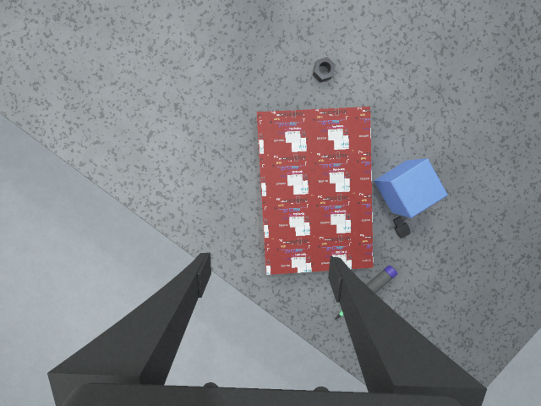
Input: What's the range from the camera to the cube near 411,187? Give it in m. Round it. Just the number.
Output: 0.35
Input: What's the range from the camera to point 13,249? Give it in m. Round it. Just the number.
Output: 1.24
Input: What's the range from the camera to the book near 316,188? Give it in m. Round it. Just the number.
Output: 0.37
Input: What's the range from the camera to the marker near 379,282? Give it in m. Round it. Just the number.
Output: 0.40
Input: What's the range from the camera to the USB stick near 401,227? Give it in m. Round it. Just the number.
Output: 0.40
